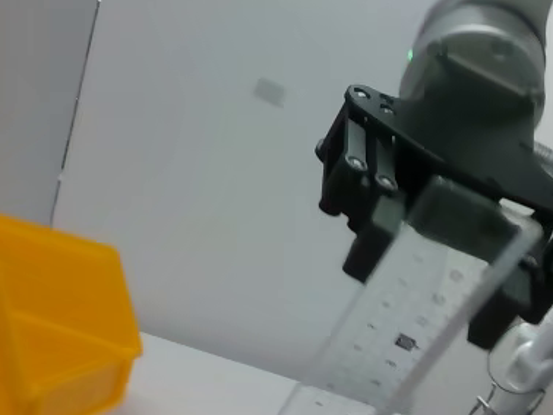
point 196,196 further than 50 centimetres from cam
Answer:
yes
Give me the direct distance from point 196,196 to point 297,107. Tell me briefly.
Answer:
It comes to 13.7 centimetres.
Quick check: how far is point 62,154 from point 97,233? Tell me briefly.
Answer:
About 9.1 centimetres, straight-line.
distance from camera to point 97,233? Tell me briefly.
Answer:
Estimated at 92.6 centimetres.
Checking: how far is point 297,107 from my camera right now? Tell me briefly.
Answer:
That's 88.2 centimetres.
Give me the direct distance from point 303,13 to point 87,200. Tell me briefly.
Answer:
29.6 centimetres
